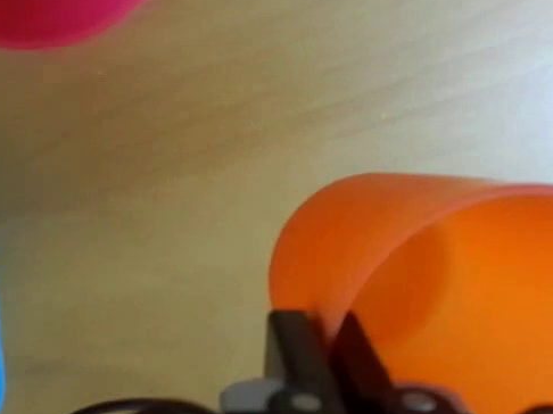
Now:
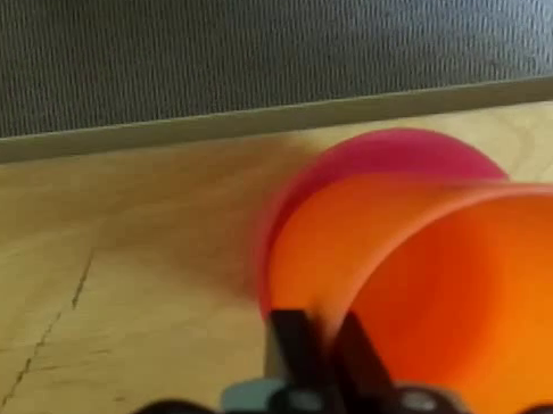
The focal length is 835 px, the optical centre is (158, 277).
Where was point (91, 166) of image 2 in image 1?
out of view
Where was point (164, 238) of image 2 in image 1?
out of view
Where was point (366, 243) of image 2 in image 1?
moved
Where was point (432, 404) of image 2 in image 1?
on the gripper
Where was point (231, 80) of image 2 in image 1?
out of view
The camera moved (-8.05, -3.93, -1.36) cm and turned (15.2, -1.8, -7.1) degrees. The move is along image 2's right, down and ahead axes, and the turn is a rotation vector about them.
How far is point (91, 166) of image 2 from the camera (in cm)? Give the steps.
In image 1: out of view, so can't triangulate
Depth ≈ 29.7 cm
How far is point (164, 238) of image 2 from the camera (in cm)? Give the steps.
In image 1: out of view, so can't triangulate
Depth ≈ 30.1 cm
